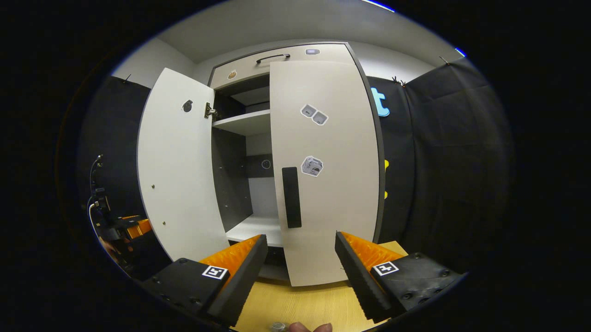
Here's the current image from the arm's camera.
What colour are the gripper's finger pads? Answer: The gripper's finger pads are orange.
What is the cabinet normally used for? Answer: Storing things
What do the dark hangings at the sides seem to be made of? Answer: They seem to be made of fabric.
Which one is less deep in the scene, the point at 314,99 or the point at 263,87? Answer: the point at 314,99
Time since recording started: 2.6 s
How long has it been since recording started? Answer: It has been 2.6 seconds since recording started.
